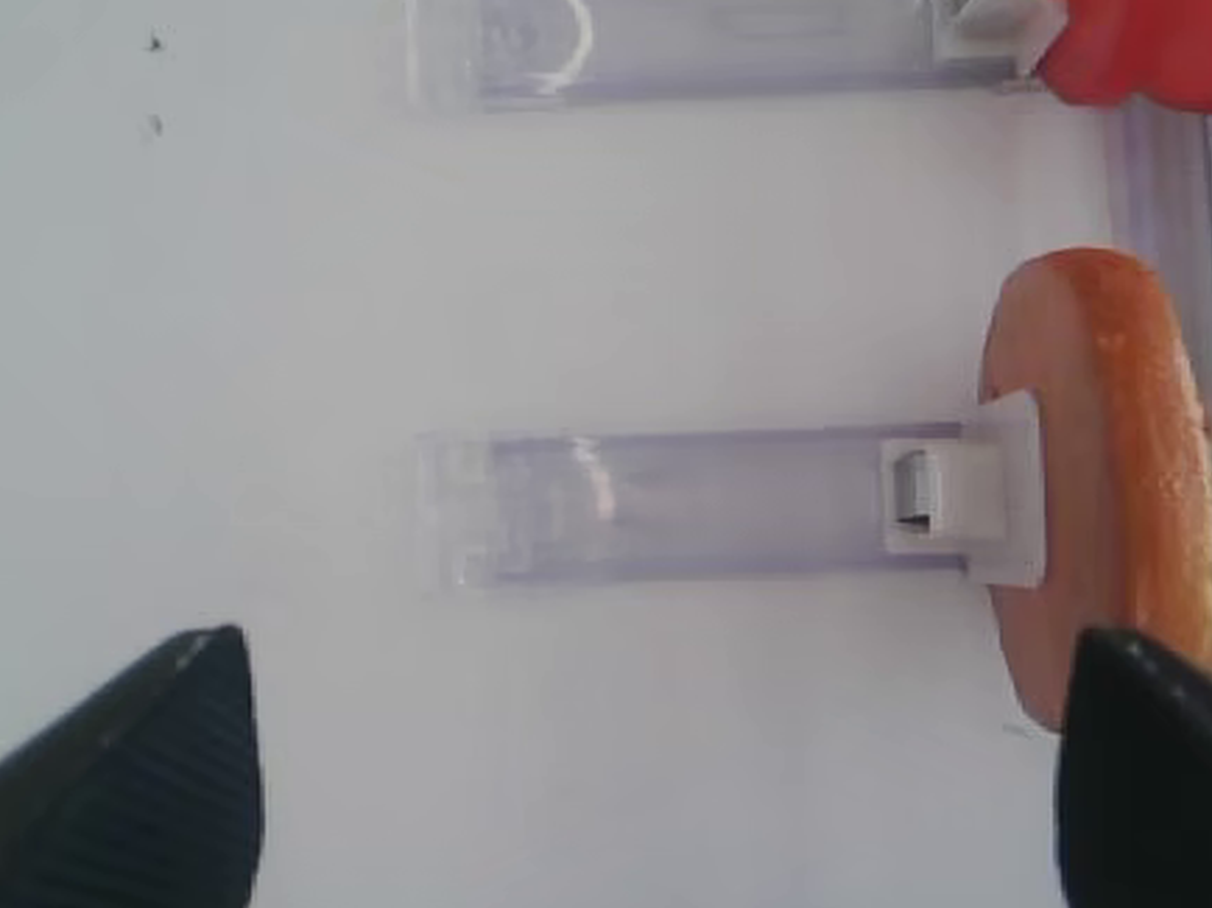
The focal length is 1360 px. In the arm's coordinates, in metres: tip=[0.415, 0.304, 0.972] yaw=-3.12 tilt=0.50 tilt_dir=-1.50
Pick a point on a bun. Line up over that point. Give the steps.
Bun: at (1082, 336)
Spot straight below the gripper: (670, 594)
Gap right in the picture ≈ 0.072 m
Gap up in the picture ≈ 0.046 m
Picture right, in the arm's axes = (cos(yaw), sin(yaw)) = (cos(-3.12), sin(-3.12)) = (-1.000, -0.022)
Picture up, in the arm's axes = (-sin(yaw), cos(yaw)) = (0.022, -1.000)
Move = gap right × picture right + gap up × picture up = 0.072 × (-1.000, -0.022) + 0.046 × (0.022, -1.000) = (-0.071, -0.048) m
New position = tip + move = (0.415, 0.304) + (-0.071, -0.048) = (0.344, 0.256) m
Length of the move = √((-0.071)² + (-0.048)²) = 0.086 m
Lined up already (within 0.02 m)? 0.086 ≥ 0.02, so no
